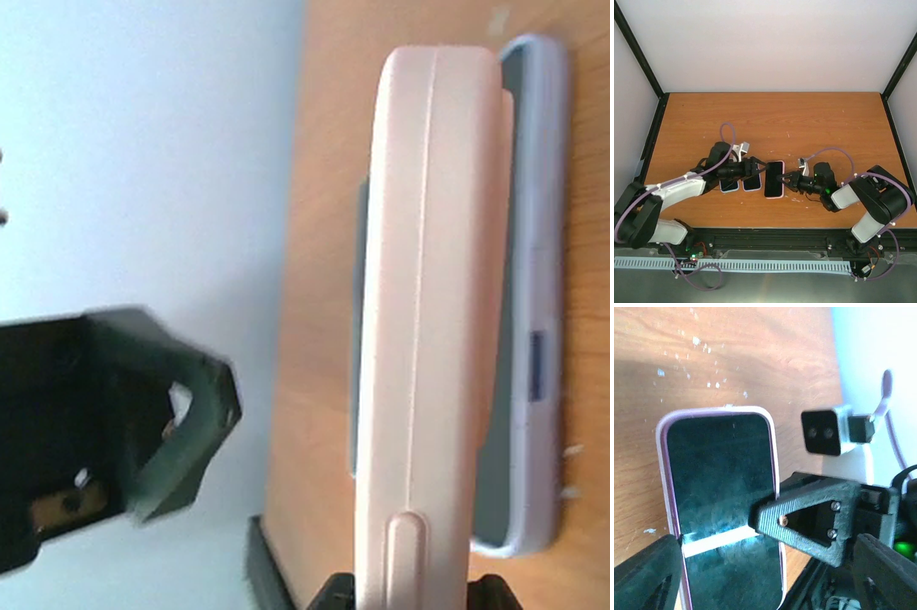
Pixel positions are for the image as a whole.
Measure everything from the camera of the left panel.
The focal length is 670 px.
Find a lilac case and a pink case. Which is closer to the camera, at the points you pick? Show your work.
Lilac case: pixel (537, 307), depth ≈ 17.9 cm
Pink case: pixel (426, 273), depth ≈ 6.5 cm
Compare the depths: 6.5 < 17.9
Answer: pink case
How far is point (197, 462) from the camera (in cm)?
17.3
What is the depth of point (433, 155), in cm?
6.4
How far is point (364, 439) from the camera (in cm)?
6.9
